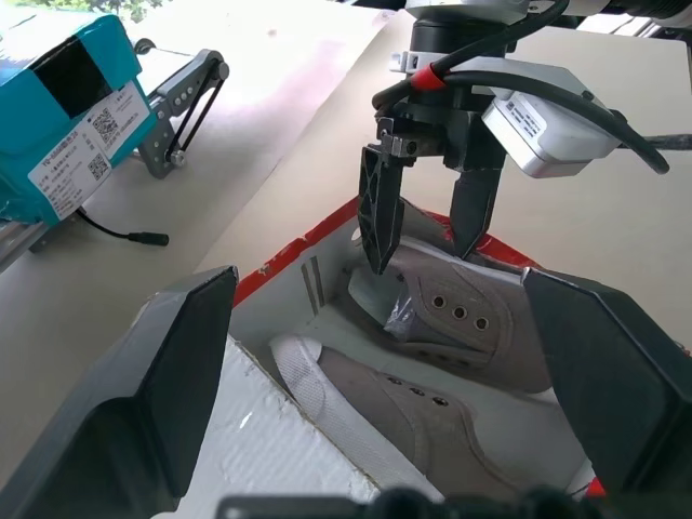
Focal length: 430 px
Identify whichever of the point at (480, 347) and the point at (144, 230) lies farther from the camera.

The point at (144, 230)

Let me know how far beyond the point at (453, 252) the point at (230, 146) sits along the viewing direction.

164mm

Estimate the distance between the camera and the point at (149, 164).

399mm

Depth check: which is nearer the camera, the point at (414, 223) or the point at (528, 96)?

The point at (528, 96)

